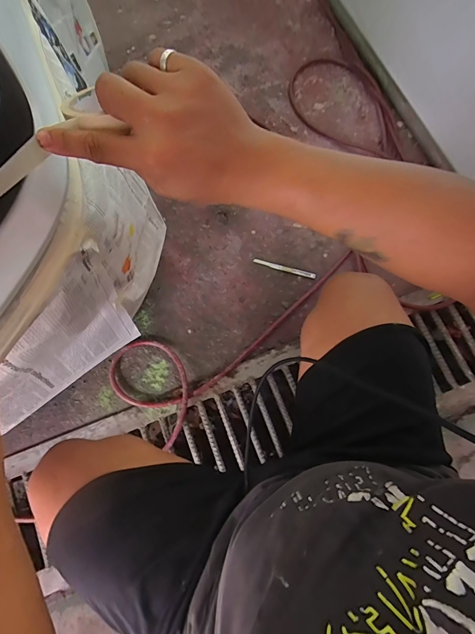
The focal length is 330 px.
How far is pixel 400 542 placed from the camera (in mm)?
263

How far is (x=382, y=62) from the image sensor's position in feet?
3.491

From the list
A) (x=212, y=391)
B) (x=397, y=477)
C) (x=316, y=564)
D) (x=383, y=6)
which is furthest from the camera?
(x=383, y=6)

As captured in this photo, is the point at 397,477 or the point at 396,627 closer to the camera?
the point at 396,627

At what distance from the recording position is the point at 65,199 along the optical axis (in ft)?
1.075

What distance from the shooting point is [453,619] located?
19.0 centimetres

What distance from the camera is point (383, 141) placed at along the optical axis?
38.06 inches

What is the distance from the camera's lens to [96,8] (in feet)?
3.929

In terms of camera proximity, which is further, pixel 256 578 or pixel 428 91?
pixel 428 91

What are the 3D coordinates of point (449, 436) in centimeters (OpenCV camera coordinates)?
(48.6, 27.3, 75.5)

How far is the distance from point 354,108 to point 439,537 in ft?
3.786

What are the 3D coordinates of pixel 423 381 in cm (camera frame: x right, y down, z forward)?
(28.7, 10.0, 50.9)

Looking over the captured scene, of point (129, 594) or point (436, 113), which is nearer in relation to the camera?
point (129, 594)

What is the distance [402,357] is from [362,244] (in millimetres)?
298

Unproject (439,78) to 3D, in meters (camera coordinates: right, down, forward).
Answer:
(0.502, -0.592, 0.818)

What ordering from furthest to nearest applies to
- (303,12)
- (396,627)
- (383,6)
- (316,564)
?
(303,12), (383,6), (316,564), (396,627)

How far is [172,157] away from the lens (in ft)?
0.801

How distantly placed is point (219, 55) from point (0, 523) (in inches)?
54.97

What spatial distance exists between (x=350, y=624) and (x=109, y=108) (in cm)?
41.4

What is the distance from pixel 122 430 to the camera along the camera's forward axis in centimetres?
77.3

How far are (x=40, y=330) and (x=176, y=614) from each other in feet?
1.179

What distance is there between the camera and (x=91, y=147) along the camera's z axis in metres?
0.250

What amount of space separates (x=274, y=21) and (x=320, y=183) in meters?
1.307
